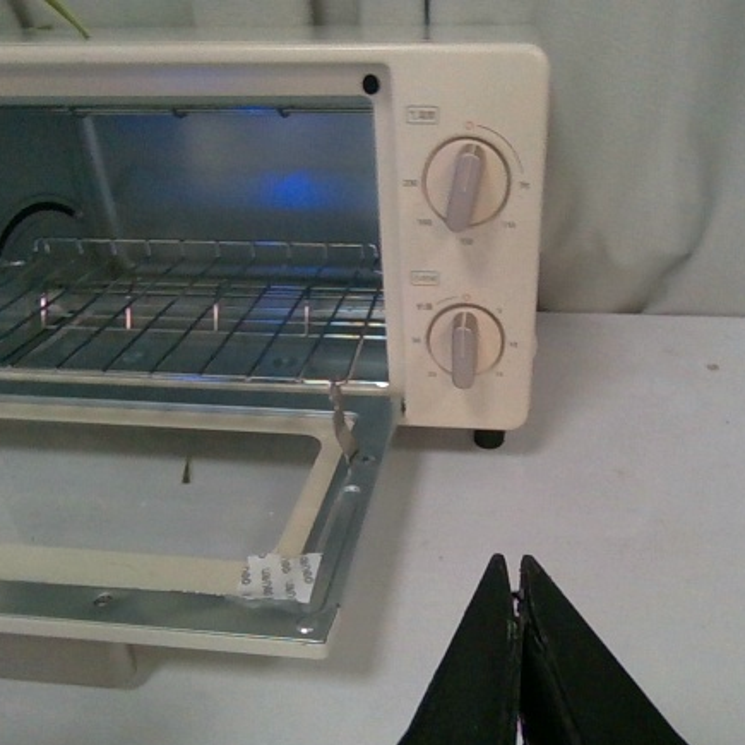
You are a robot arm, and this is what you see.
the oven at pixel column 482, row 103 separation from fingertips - 9.0 inches
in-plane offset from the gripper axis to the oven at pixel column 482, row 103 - right: 0.3 inches; up: 1.7 inches
